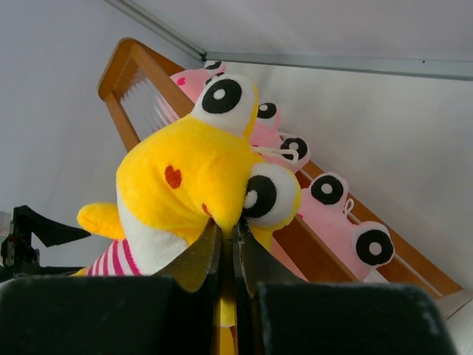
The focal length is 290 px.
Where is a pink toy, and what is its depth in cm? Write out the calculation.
Pixel: (363, 247)
Edge pixels: (310, 184), (380, 265)
Size in pixels = √((380 − 310)² + (265 − 184)²) = 107 px
Actual size ≈ 9.0 cm
Distance = focal length × actual size ÷ size in pixels = 290 × 9.0 ÷ 107 = 24.4 cm
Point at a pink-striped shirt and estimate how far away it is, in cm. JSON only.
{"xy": [115, 262], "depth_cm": 19.4}
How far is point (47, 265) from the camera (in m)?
0.825
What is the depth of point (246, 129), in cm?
16.0
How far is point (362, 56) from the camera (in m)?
0.488
